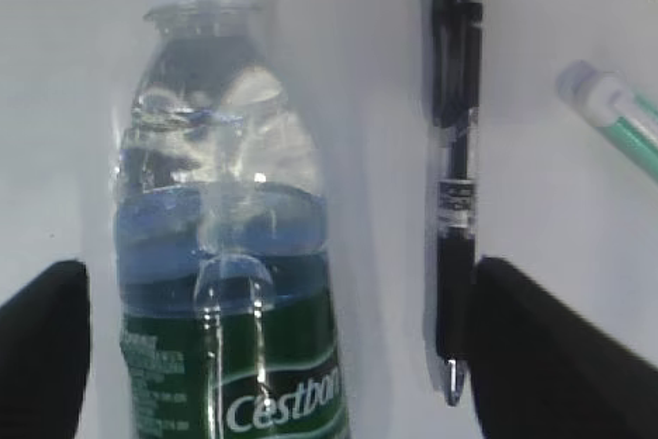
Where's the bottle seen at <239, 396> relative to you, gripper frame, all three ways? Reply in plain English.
It needs 0.9 cm left, 4.7 cm down and 3.1 cm forward.
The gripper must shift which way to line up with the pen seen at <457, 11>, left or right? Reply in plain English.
It's right for the pen seen at <457, 11>.
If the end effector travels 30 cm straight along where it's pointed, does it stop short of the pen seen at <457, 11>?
no
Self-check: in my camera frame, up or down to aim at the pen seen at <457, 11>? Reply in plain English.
Looks like up.
